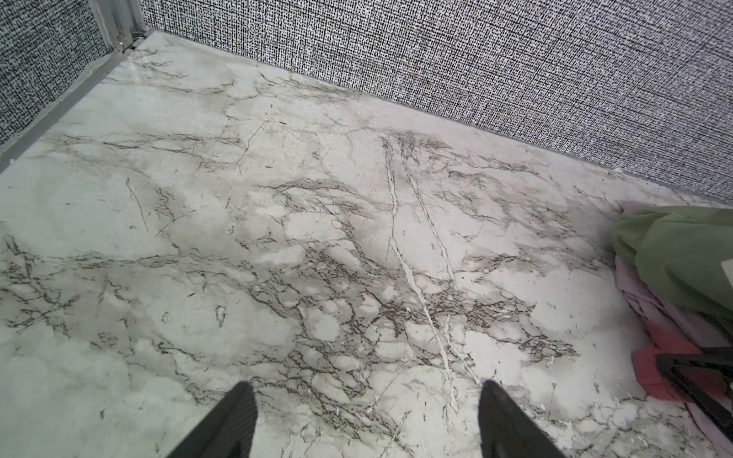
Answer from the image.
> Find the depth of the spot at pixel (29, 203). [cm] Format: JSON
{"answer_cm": 24.9}
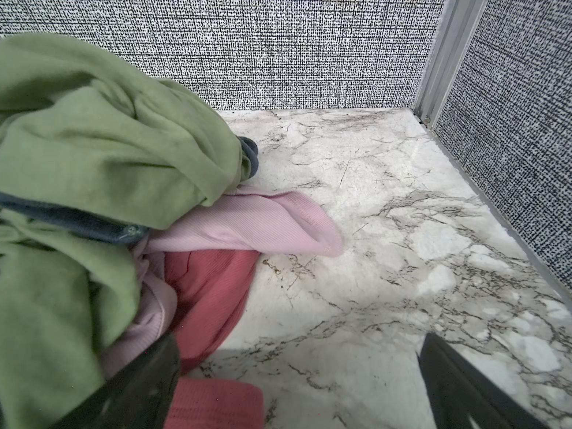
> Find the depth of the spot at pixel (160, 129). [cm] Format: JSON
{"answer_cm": 12.5}
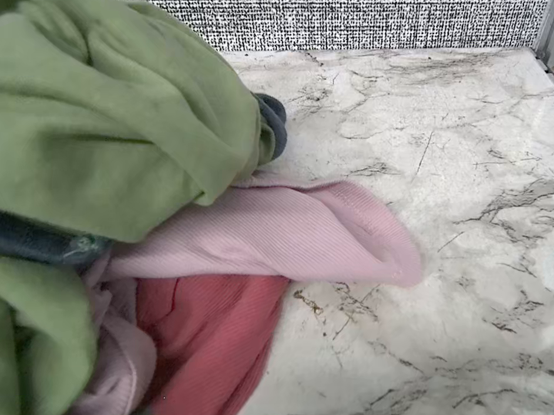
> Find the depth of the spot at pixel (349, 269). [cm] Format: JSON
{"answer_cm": 19.4}
